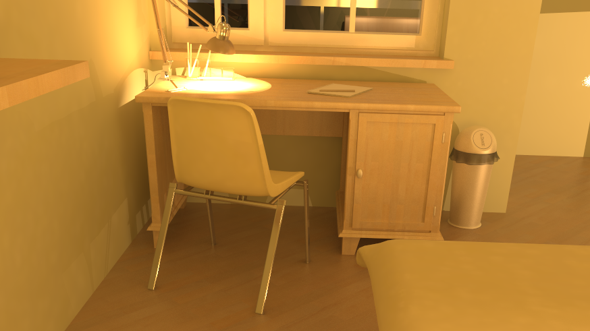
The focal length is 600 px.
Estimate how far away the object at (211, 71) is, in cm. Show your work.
Opposite edges: (183, 70), (233, 70)
Actual size ≈ 25.8 cm
Apparent size = 233 - 183 = 50 px
Distance = focal length * actual size / apparent size = 600 * 25.8 / 50 = 309.6 cm
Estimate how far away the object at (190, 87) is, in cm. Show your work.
Opposite edges: (167, 89), (211, 89)
Actual size ≈ 20.7 cm
Apparent size = 211 - 167 = 44 px
Distance = focal length * actual size / apparent size = 600 * 20.7 / 44 = 282.3 cm
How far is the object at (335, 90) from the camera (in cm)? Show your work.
Opposite edges: (307, 91), (371, 87)
Actual size ≈ 30.3 cm
Apparent size = sqrt((371 - 307)^2 + (91 - 87)^2) = 64 px
Distance = focal length * actual size / apparent size = 600 * 30.3 / 64 = 284.1 cm
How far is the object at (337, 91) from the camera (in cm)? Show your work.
Opposite edges: (320, 91), (355, 91)
Actual size ≈ 16.3 cm
Apparent size = 355 - 320 = 35 px
Distance = focal length * actual size / apparent size = 600 * 16.3 / 35 = 279.4 cm
